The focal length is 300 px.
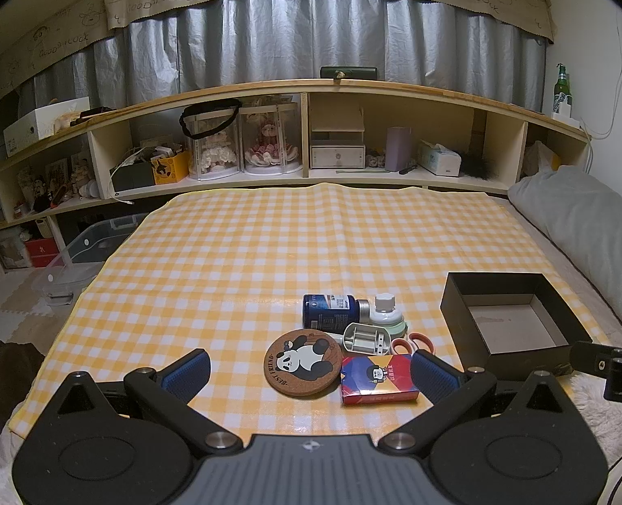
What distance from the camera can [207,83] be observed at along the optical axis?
3.135 ft

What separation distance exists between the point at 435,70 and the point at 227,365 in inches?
44.92

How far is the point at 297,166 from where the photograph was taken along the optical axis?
897 mm

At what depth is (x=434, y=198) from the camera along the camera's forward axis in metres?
0.77

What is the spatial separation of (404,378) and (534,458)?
0.30 meters

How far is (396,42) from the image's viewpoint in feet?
2.85

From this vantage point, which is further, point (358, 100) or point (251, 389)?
point (358, 100)

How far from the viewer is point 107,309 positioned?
1.350 ft

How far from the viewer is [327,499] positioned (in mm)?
39

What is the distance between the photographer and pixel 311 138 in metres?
0.90

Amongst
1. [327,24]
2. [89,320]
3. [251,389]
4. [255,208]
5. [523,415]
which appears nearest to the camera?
[523,415]

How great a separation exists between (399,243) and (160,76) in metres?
1.04

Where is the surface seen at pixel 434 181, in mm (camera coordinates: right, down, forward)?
(369, -219, 843)

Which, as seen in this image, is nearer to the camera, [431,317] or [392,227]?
[431,317]

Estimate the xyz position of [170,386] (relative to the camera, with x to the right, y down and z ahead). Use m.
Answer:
(-0.051, 0.047, 0.093)

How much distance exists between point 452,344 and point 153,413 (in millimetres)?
408

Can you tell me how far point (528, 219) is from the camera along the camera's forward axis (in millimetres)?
704

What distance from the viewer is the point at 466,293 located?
0.44m

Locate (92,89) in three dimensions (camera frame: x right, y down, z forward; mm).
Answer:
(-910, -720, 891)

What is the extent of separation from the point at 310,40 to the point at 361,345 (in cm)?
101.1

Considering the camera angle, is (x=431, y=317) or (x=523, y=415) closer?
(x=523, y=415)

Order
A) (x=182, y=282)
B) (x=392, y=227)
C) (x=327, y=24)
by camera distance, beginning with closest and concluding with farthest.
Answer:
(x=182, y=282) < (x=392, y=227) < (x=327, y=24)

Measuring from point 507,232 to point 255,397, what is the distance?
68.3 cm
